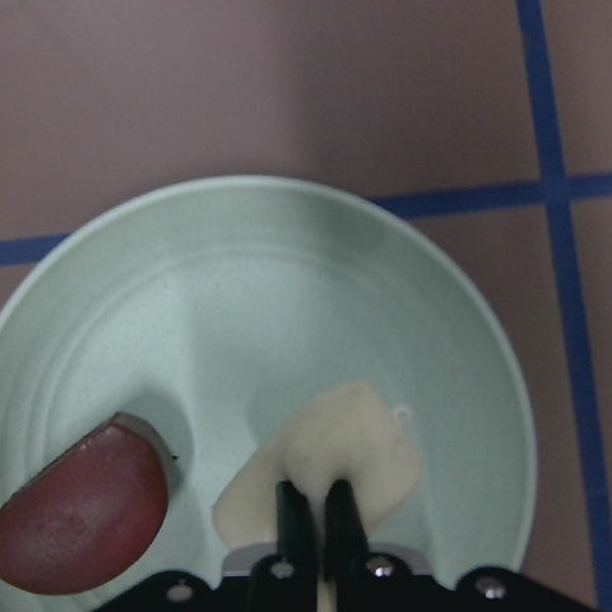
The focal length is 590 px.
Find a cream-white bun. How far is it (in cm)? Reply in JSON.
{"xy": [347, 445], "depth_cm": 20.3}
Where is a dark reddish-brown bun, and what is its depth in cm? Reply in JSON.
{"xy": [80, 515], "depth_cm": 18.6}
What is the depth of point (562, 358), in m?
0.230
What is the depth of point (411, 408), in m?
0.224
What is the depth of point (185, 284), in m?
0.224
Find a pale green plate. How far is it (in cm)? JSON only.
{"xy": [239, 295], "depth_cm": 22.4}
